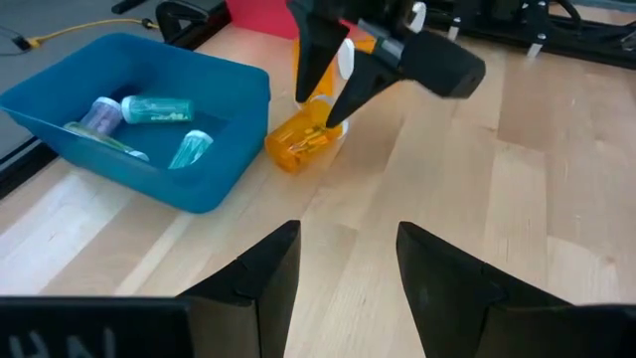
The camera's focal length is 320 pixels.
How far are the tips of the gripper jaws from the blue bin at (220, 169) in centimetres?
16.7 centimeters.
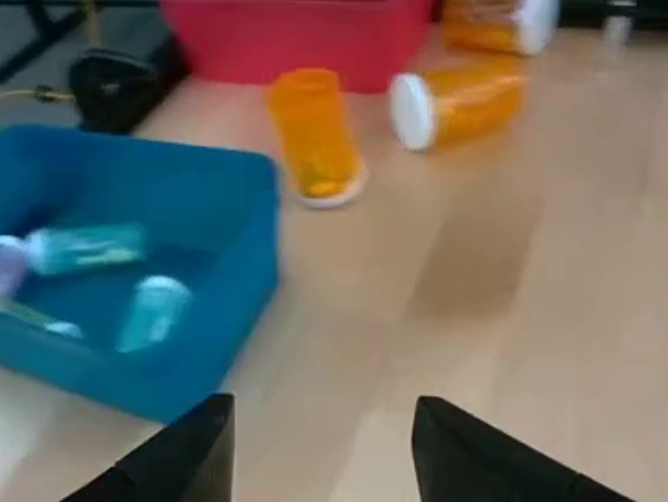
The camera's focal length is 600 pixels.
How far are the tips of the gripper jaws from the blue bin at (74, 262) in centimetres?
27.0 centimeters.
